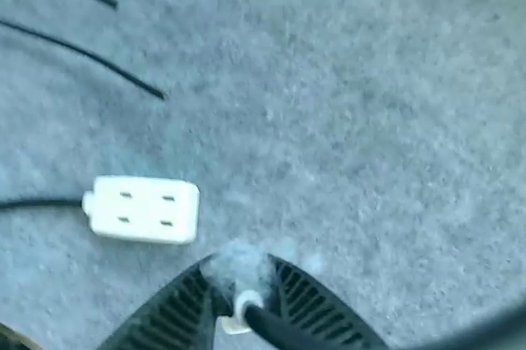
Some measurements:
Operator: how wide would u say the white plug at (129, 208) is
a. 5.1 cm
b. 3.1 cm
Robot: b
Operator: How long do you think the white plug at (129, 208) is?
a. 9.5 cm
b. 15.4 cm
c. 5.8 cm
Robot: c
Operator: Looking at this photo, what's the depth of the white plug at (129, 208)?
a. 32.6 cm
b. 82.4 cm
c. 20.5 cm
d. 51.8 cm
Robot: c
